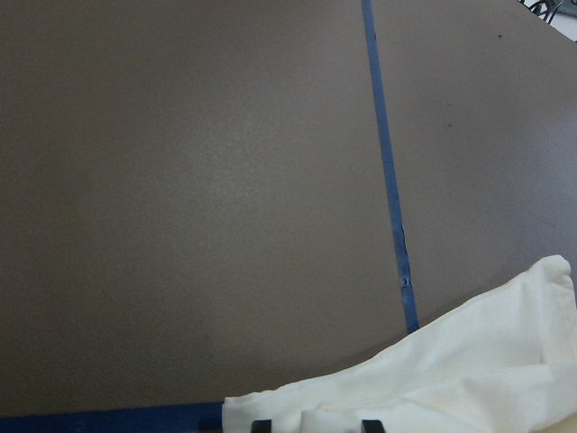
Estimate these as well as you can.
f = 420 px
Question: Tell me how far it is between the surface at (328,96) and the surface at (161,279). A rough figure will do. Spell it out.
Answer: six inches

Question: Find the distance between the surface at (516,417) and the camera. A rough figure will do. Spell it out.
Answer: ten inches

Question: Camera distance of the surface at (96,196)? A rough figure will do. Spell it out.
Answer: seven inches

Question: Is the surface at (328,96) more than 5 inches from where the picture was taken?
Answer: yes

